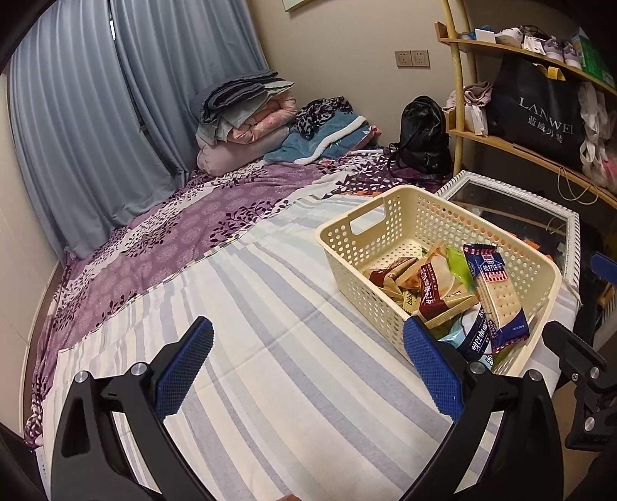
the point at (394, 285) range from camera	28.8 cm
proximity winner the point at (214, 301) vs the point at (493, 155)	The point at (214, 301)
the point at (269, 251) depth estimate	52.1 cm
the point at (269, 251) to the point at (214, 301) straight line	16.4 cm
